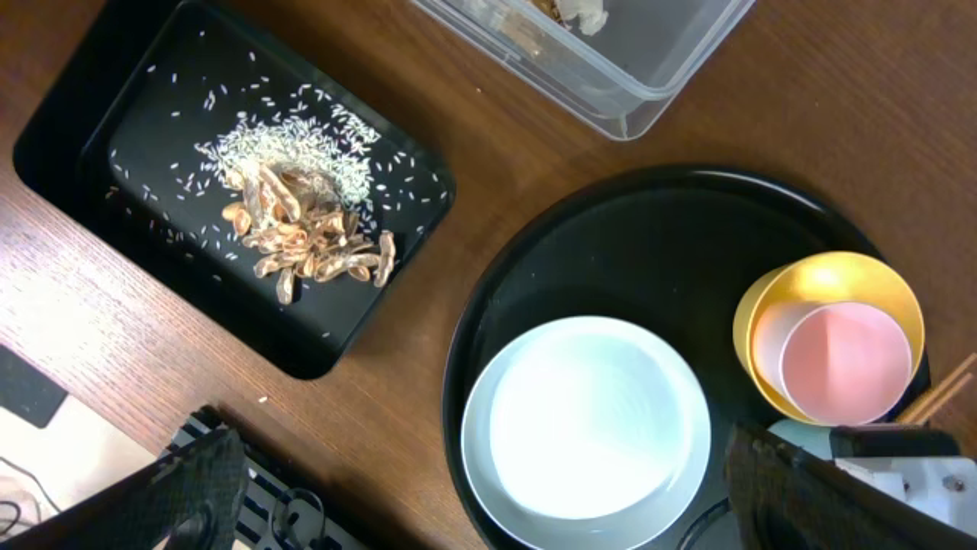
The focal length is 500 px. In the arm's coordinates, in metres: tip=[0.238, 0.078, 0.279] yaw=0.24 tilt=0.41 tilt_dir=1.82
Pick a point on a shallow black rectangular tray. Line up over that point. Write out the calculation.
Shallow black rectangular tray: at (107, 138)
Going straight down, the gripper lands at: (492, 302)
Error right in the picture ≈ -0.299 m
Error up in the picture ≈ 0.125 m
Picture right, in the arm's axes = (cos(yaw), sin(yaw)) = (cos(0.24), sin(0.24)) = (0.971, 0.238)
Picture up, in the arm's axes = (-sin(yaw), cos(yaw)) = (-0.238, 0.971)
Move = error right × picture right + error up × picture up = -0.299 × (0.971, 0.238) + 0.125 × (-0.238, 0.971) = (-0.320, 0.050) m
Goal = tip + move = (0.238, 0.078) + (-0.320, 0.050) = (-0.082, 0.128) m
Distance to move = √((-0.320)² + 0.050²) = 0.324 m
Lined up before moving (within 0.02 m)? 0.324 ≥ 0.02, so no
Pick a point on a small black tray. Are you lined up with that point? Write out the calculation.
Small black tray: at (649, 251)
Going straight down, the gripper lands at: (492, 302)
Error right in the picture ≈ 0.121 m
Error up in the picture ≈ 0.040 m
Picture right, in the arm's axes = (cos(yaw), sin(yaw)) = (cos(0.24), sin(0.24)) = (0.971, 0.238)
Picture up, in the arm's axes = (-sin(yaw), cos(yaw)) = (-0.238, 0.971)
Move = error right × picture right + error up × picture up = 0.121 × (0.971, 0.238) + 0.040 × (-0.238, 0.971) = (0.108, 0.068) m
Goal = tip + move = (0.238, 0.078) + (0.108, 0.068) = (0.346, 0.146) m
Distance to move = √(0.108² + 0.068²) = 0.128 m
Lined up (within 0.02 m)? 0.128 ≥ 0.02, so no
